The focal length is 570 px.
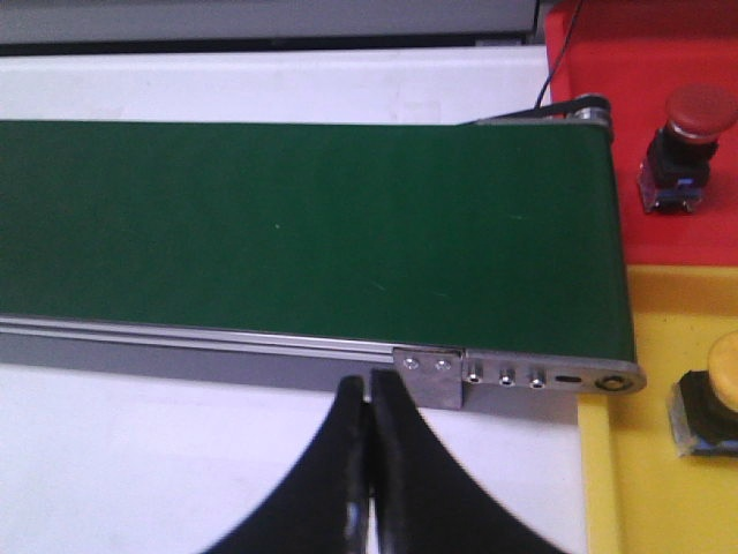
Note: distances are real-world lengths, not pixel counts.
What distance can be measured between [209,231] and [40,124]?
17.3 cm

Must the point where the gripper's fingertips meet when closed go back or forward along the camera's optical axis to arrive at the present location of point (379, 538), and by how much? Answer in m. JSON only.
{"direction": "back", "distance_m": 0.024}

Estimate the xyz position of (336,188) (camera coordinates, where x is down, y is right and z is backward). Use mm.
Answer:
(-44, -17, -331)

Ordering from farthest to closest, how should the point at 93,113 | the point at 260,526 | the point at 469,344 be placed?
the point at 93,113 > the point at 469,344 > the point at 260,526

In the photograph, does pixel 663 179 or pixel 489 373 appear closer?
pixel 489 373

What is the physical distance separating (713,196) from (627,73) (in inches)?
5.23

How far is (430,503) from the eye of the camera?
0.069m

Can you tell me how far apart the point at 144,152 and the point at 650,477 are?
0.346 metres

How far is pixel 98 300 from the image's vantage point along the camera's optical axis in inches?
12.04

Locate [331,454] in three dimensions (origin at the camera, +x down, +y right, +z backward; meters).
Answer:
(0.028, -0.005, -0.082)

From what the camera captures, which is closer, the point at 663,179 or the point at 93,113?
the point at 663,179

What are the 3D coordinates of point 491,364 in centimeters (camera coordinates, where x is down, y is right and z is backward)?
(4.6, 5.8, -26.3)

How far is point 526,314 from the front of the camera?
27.1 centimetres

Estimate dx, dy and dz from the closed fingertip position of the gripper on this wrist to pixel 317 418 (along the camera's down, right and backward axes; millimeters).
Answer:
(58, -31, -212)

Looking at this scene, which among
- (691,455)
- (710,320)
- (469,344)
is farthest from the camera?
(710,320)

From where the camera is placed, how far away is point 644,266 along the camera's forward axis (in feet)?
1.062

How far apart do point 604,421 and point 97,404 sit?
0.949 ft

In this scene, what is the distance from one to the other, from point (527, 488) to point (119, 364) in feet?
0.838

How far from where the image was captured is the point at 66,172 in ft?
1.205

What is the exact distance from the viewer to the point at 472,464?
0.996 feet

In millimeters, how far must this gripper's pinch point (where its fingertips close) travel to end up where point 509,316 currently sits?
168

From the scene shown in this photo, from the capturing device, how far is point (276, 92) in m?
0.498

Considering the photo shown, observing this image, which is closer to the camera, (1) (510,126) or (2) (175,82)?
(1) (510,126)

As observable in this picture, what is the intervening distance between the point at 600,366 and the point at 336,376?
144mm

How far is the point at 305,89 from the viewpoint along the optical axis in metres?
0.496

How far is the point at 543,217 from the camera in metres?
0.302

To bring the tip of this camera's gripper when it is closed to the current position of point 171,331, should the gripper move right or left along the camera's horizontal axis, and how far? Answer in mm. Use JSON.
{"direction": "left", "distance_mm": 103}
